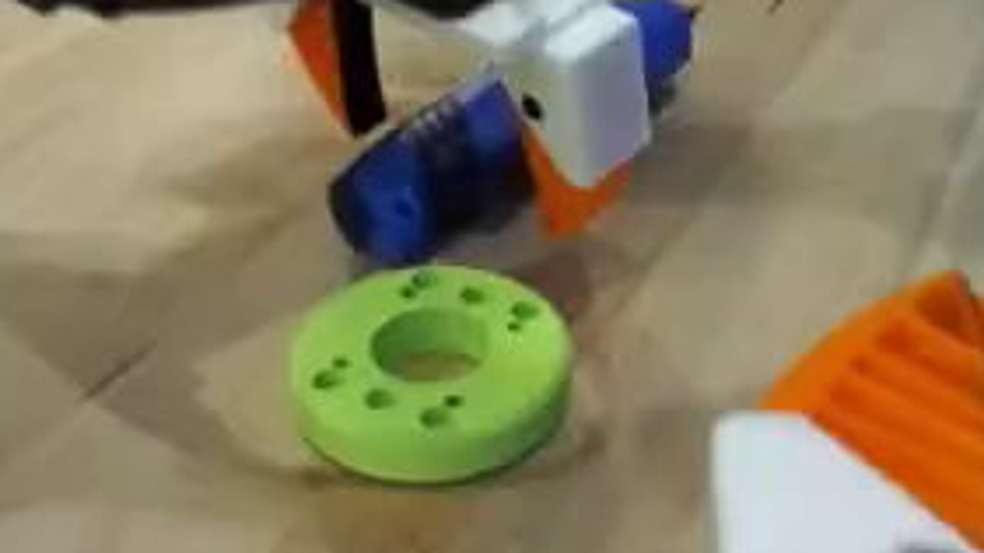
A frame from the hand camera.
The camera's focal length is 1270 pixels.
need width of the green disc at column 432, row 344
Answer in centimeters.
8.5 cm.

